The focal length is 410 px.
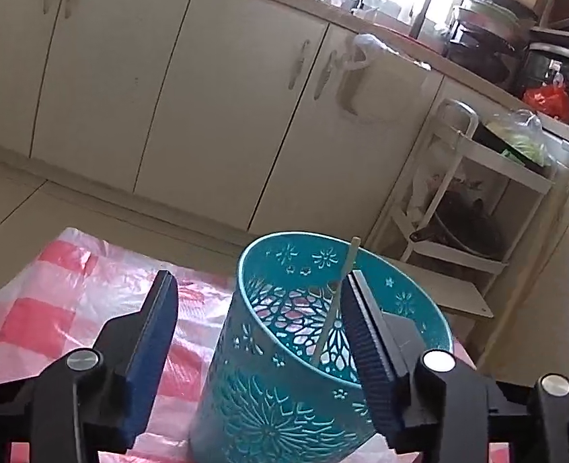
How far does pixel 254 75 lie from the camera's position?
1.055m

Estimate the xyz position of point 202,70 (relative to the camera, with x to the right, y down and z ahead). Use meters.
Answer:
(-0.218, -0.430, 1.038)

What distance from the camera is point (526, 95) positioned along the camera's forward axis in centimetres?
120.1

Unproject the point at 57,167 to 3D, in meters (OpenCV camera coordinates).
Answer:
(-0.712, -0.186, 1.153)

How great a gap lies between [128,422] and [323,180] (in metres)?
1.171

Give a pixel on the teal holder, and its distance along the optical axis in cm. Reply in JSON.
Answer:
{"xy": [286, 364], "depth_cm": 17.4}

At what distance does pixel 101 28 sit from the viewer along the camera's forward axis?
953 millimetres

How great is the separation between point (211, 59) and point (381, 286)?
93.1cm

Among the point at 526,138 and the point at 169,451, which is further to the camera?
the point at 526,138

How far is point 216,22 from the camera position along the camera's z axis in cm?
97.6

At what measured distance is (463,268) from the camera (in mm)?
1184

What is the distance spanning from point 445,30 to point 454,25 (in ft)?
0.229

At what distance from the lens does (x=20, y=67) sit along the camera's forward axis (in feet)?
3.210

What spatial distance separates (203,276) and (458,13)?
1427 millimetres

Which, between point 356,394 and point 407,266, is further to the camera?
point 407,266

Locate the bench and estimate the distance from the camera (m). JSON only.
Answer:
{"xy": [44, 317], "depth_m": 0.293}

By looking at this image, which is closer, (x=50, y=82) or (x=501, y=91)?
(x=50, y=82)

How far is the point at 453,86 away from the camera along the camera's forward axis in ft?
3.593

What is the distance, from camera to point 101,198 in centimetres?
122.2
